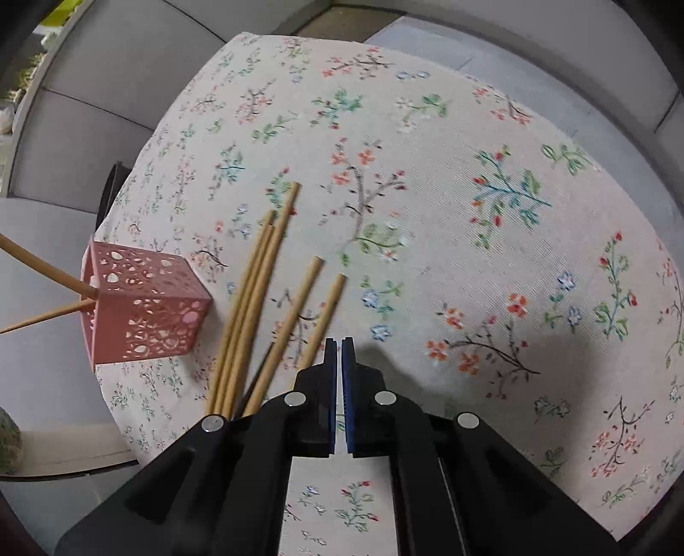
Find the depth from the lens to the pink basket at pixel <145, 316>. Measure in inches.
5.8
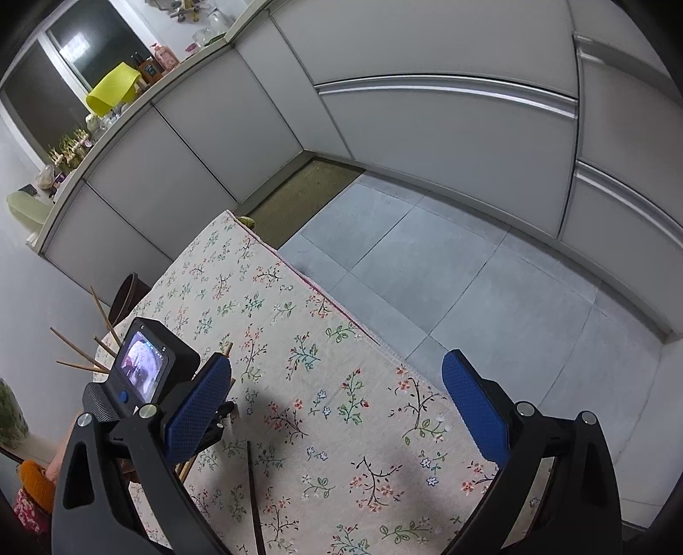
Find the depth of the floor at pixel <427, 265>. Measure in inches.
25.6
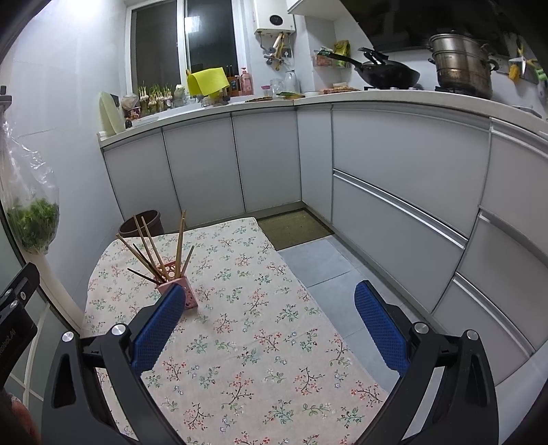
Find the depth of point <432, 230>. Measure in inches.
20.3
